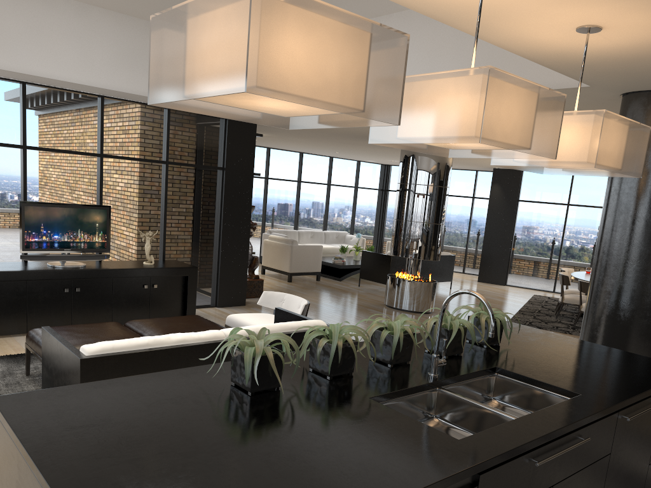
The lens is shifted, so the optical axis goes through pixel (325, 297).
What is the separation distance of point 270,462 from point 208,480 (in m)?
0.19

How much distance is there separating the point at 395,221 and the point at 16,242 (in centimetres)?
556

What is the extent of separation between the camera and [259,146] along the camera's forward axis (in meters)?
12.9

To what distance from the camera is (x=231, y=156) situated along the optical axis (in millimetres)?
8010

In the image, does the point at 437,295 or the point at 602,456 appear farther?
the point at 437,295

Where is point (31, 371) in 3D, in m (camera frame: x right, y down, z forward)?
(-2.65, 0.66, 5.06)

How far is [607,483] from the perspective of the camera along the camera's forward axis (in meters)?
2.46

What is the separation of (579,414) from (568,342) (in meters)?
1.30

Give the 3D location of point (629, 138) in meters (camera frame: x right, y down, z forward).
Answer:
(1.45, -0.76, 2.69)

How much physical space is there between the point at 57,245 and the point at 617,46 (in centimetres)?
574

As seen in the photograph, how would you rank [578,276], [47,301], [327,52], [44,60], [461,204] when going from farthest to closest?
[461,204] > [578,276] > [47,301] > [44,60] > [327,52]

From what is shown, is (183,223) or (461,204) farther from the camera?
(461,204)

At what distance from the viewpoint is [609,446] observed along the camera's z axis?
7.83ft

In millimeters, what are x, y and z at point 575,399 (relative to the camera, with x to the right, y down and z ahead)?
(1049, 429, 2352)

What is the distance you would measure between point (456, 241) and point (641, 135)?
41.3 ft

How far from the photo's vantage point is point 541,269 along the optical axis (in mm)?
13154

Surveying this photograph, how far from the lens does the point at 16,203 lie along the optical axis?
21.1ft

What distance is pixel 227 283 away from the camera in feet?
27.5

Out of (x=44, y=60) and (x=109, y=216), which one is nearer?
(x=44, y=60)

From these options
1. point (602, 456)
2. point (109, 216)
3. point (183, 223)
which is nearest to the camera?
point (602, 456)

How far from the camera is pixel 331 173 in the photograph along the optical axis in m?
14.5

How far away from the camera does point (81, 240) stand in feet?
21.4

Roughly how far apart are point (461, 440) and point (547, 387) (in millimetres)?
899
